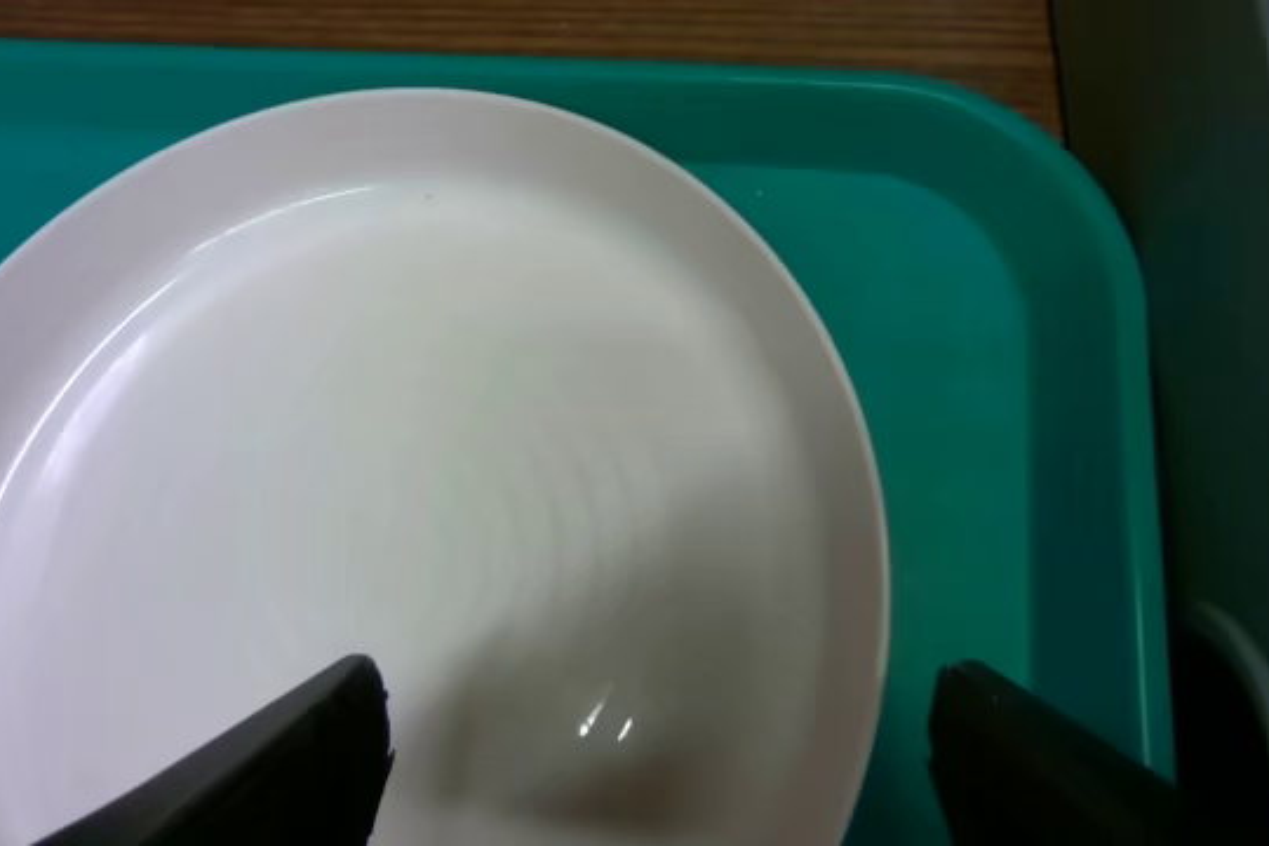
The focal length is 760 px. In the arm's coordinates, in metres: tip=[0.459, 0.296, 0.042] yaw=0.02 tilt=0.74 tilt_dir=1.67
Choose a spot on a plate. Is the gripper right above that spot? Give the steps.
Plate: pixel (391, 395)
Where the gripper would land: (674, 689)
Gap right in the image ≈ -0.057 m
Gap up in the image ≈ 0.055 m
Image right, in the arm's axes = (cos(yaw), sin(yaw)) = (cos(0.02), sin(0.02)) = (1.000, 0.020)
Image up, in the arm's axes = (-sin(yaw), cos(yaw)) = (-0.020, 1.000)
Move = gap right × image right + gap up × image up = -0.057 × (1.000, 0.020) + 0.055 × (-0.020, 1.000) = (-0.058, 0.054) m
New position = tip + move = (0.459, 0.296) + (-0.058, 0.054) = (0.401, 0.350) m
Distance to move = √((-0.058)² + 0.054²) = 0.079 m
Lined up (within 0.02 m)? 0.079 ≥ 0.02, so no
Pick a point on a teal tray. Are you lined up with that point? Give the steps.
Teal tray: pixel (934, 219)
Where the gripper would land: (674, 689)
Gap right in the image ≈ 0.054 m
Gap up in the image ≈ 0.092 m
Image right, in the arm's axes = (cos(yaw), sin(yaw)) = (cos(0.02), sin(0.02)) = (1.000, 0.020)
Image up, in the arm's axes = (-sin(yaw), cos(yaw)) = (-0.020, 1.000)
Move = gap right × image right + gap up × image up = 0.054 × (1.000, 0.020) + 0.092 × (-0.020, 1.000) = (0.052, 0.093) m
New position = tip + move = (0.459, 0.296) + (0.052, 0.093) = (0.511, 0.389) m
Distance to move = √(0.052² + 0.093²) = 0.107 m
Lined up (within 0.02 m)? 0.107 ≥ 0.02, so no
